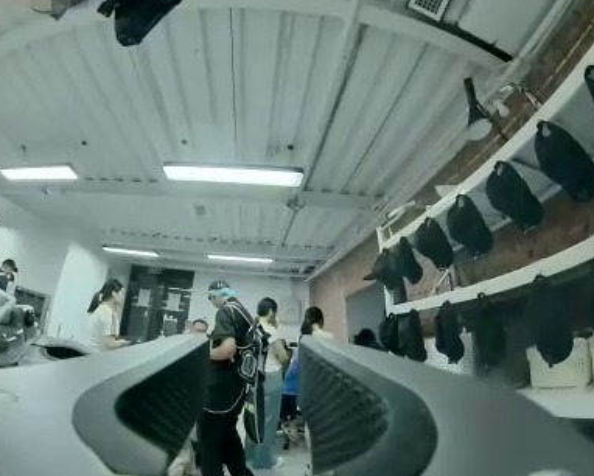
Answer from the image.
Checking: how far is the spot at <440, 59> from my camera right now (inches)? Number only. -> 49.6
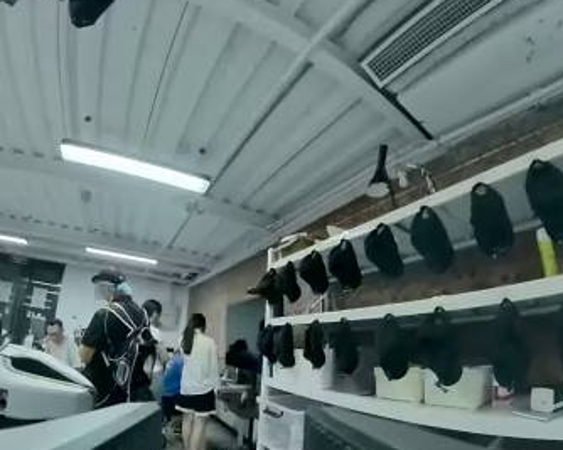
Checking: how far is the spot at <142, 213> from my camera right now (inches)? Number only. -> 125.2
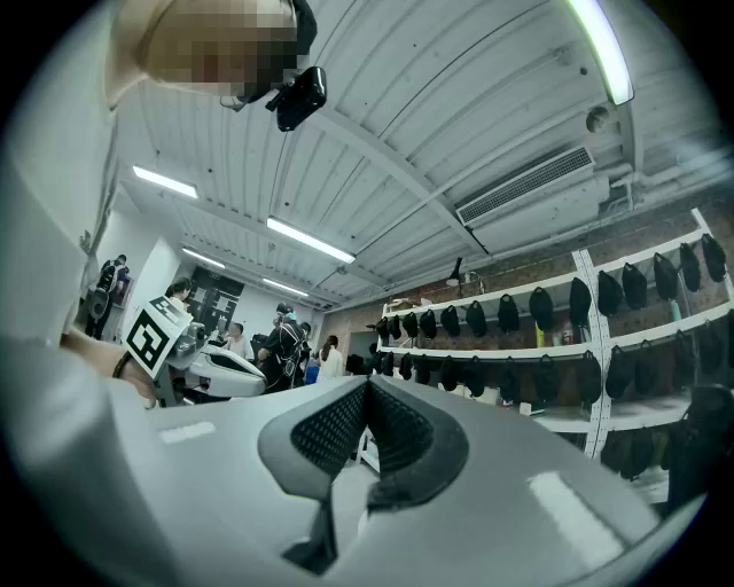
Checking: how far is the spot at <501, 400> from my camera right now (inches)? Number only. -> 35.3
